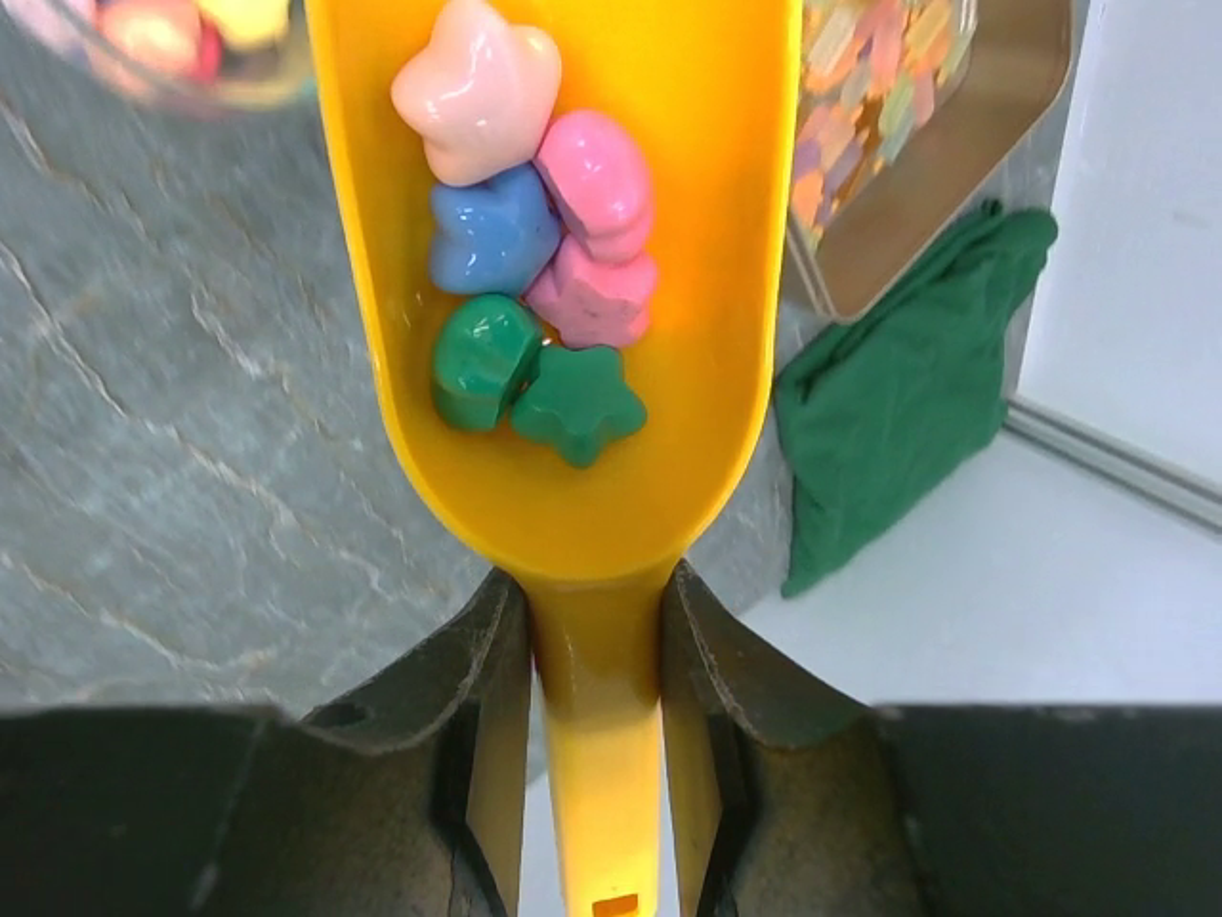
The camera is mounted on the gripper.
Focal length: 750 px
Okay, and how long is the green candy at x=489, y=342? That's around 21 mm.
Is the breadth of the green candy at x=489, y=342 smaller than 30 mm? Yes.
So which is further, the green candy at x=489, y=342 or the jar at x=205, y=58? The jar, I'd say.
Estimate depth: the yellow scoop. Estimated at 100 mm.
